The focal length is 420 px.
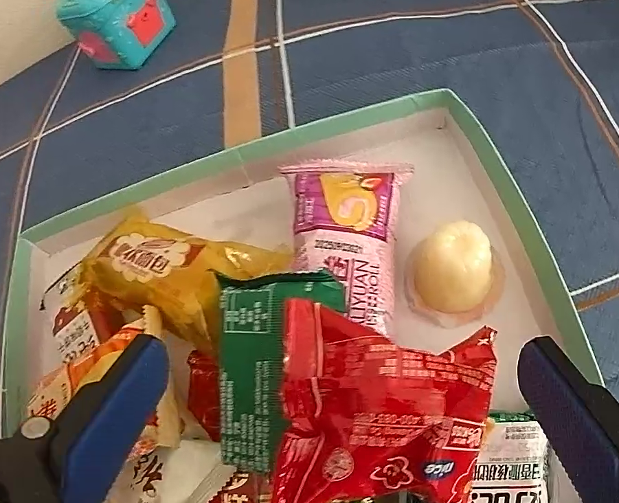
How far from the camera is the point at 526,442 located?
0.135 meters

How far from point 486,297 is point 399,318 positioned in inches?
1.70

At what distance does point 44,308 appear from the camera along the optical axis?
0.225 metres

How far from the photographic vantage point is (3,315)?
261 mm

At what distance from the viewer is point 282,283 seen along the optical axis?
152 mm

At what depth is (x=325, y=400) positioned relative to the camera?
0.119 m

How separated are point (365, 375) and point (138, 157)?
23.9cm

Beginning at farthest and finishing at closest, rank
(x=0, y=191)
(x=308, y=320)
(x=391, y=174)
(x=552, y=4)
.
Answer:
(x=0, y=191) > (x=552, y=4) > (x=391, y=174) > (x=308, y=320)

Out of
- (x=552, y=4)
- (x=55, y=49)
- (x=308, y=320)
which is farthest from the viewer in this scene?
(x=55, y=49)

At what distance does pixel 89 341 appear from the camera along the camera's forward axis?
7.88 inches

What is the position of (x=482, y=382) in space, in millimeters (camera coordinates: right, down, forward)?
(52, 41, 117)

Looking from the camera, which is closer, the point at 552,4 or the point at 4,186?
the point at 552,4

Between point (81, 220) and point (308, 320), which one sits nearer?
point (308, 320)

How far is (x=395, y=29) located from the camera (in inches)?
10.86

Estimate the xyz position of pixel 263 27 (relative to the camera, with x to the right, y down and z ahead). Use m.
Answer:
(-0.041, -0.183, 0.311)

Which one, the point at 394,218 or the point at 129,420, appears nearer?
the point at 129,420

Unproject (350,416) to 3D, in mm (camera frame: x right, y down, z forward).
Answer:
(11, 47, 113)

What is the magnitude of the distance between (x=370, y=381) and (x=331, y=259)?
2.65 inches

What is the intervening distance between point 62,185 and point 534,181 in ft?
1.093

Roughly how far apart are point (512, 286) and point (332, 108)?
0.507 feet

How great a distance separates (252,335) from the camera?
0.150m

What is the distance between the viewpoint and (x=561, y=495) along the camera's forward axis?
14.1 centimetres

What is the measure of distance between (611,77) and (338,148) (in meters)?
0.203
